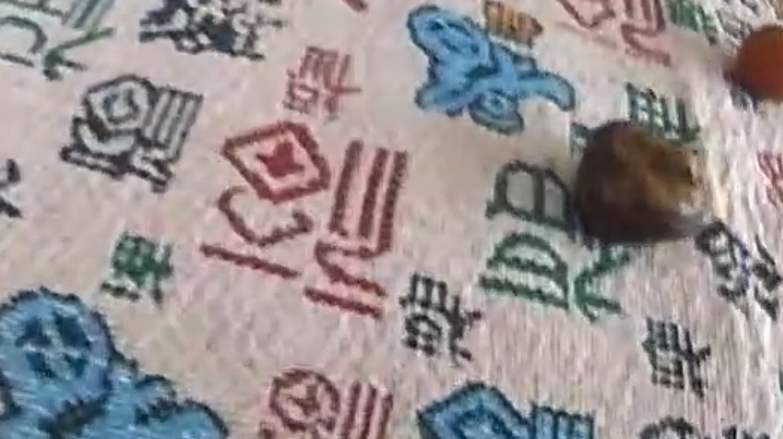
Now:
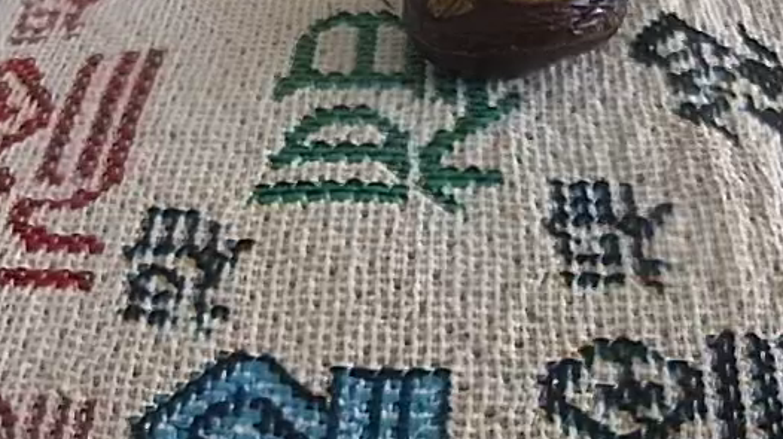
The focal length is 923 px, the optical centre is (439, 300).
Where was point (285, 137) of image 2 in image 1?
[495, 247]
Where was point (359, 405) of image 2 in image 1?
[547, 428]
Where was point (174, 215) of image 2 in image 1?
[431, 283]
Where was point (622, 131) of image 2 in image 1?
[687, 296]
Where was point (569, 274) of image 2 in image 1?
[655, 377]
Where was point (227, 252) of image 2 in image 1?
[466, 317]
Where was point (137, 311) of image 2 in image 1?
[414, 343]
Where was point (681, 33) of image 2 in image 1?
[724, 236]
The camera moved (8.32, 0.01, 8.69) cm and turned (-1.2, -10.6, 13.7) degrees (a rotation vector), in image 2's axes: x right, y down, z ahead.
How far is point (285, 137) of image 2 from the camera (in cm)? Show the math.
In image 1: (495, 247)
Lens distortion: small
With the camera's turn undone = (495, 247) rotated by (1.2, 10.6, -13.7) degrees = (652, 193)
Parallax in x = 652 − 285 = 367 px
Pixels from centre = 652 − 439 = 213 px
Depth = (focal length × move right − pixels from centre × move ahead) ÷ parallax = (923 × 8.32 − 213 × 8.69) ÷ 367 = (7679.36 − 1850.97) ÷ 367 = 5828.39 ÷ 367 = 15.9 cm
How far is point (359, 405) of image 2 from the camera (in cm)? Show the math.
In image 1: (547, 428)
Lens distortion: small
With the camera's turn undone = (547, 428) rotated by (1.2, 10.6, -13.7) degrees = (750, 362)
Parallax in x = 750 − 359 = 391 px
Pixels from centre = 750 − 439 = 311 px
Depth = (focal length × move right − pixels from centre × move ahead) ÷ parallax = (923 × 8.32 − 311 × 8.69) ÷ 391 = (7679.36 − 2702.59) ÷ 391 = 4976.77 ÷ 391 = 12.7 cm
